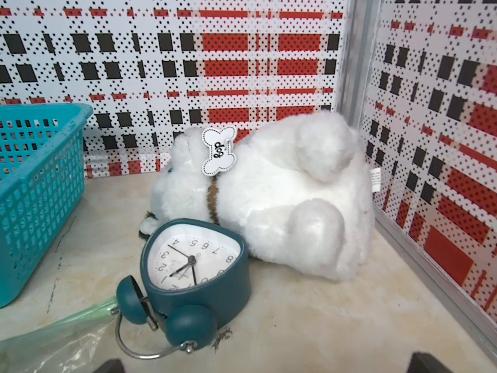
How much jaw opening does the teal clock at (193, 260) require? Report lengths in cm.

8.1 cm

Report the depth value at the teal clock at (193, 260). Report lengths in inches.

9.5 in

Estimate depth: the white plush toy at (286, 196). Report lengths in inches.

9.8 in

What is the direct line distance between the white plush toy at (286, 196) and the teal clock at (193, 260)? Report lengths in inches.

3.6 in

